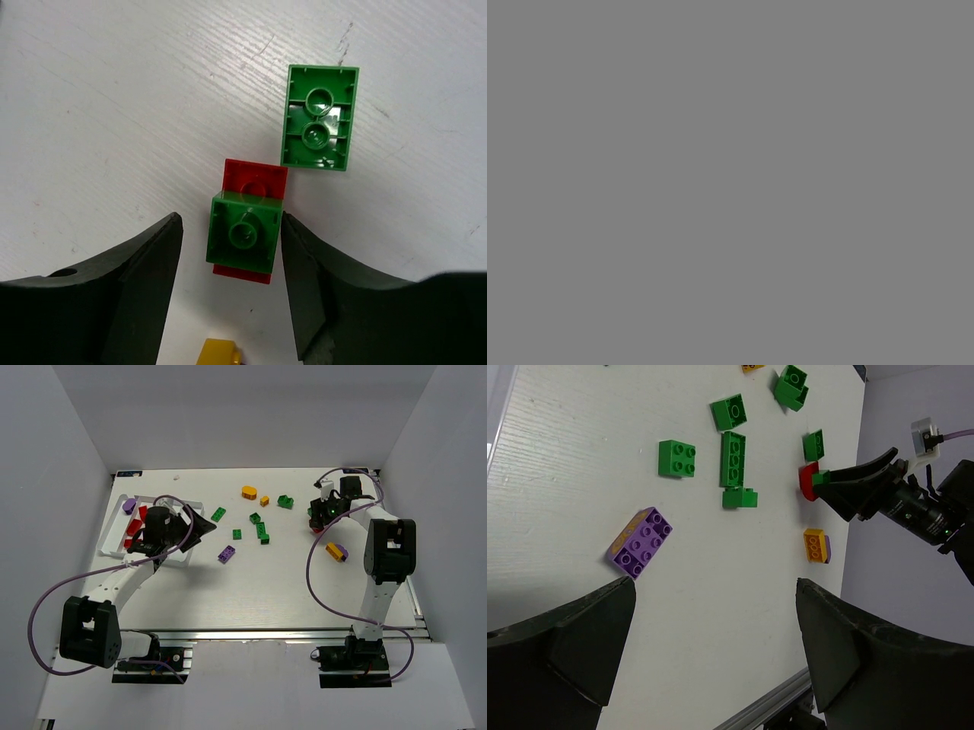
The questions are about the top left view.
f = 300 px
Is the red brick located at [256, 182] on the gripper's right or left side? Right
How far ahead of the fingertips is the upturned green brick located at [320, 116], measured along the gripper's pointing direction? 0.037m
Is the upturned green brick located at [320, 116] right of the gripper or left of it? Right
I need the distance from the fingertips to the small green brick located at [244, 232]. 0.010m
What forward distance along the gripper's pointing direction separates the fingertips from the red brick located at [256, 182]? 0.019m
